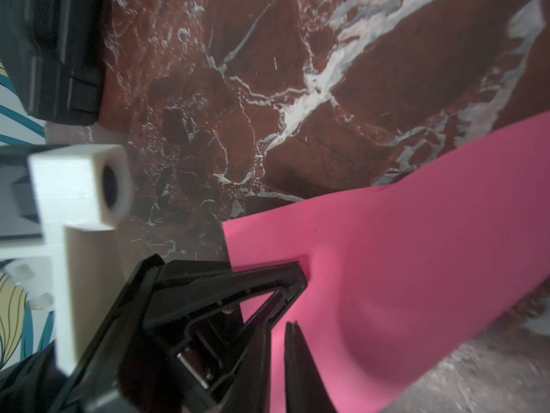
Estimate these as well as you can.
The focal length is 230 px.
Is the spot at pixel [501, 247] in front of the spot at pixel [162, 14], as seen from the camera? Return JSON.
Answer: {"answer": true}
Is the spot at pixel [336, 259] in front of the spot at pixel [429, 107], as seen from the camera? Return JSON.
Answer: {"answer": false}
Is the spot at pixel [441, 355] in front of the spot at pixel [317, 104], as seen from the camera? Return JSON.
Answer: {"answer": true}
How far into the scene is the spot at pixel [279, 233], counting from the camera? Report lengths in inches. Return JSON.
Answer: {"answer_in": 5.0}
